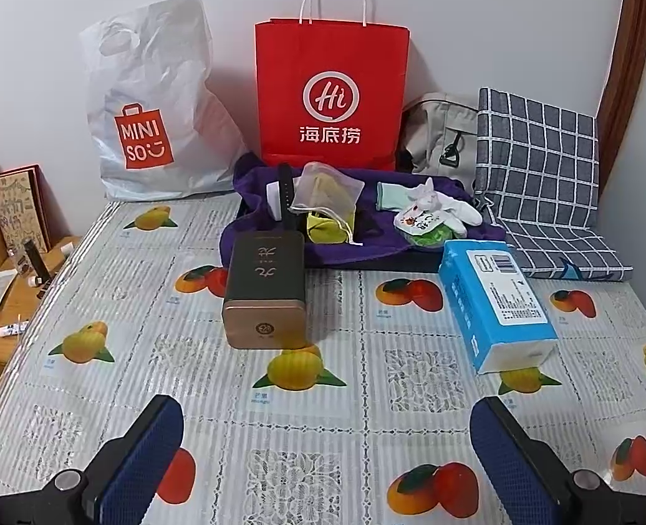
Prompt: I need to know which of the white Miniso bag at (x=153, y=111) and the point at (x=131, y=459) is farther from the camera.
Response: The white Miniso bag at (x=153, y=111).

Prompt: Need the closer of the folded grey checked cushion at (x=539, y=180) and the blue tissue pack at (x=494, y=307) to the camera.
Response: The blue tissue pack.

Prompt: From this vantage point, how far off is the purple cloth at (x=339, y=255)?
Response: 46.0 cm.

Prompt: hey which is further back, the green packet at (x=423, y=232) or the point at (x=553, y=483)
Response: The green packet at (x=423, y=232).

